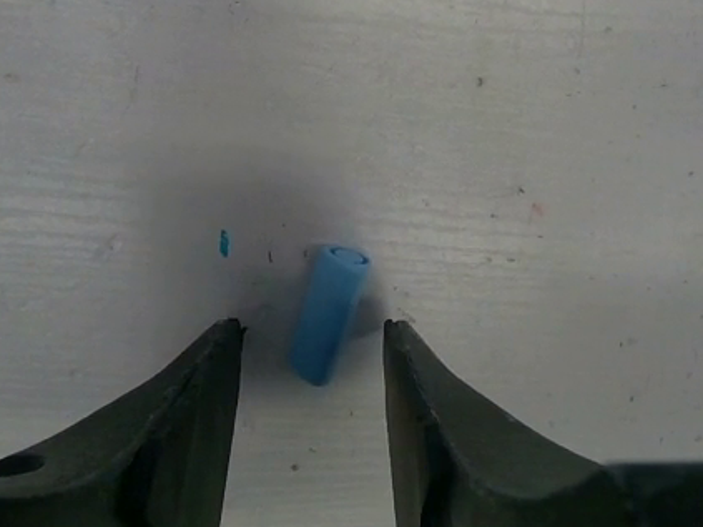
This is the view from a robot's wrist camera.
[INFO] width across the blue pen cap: 0.4 in.
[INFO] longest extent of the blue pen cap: 1.3 in.
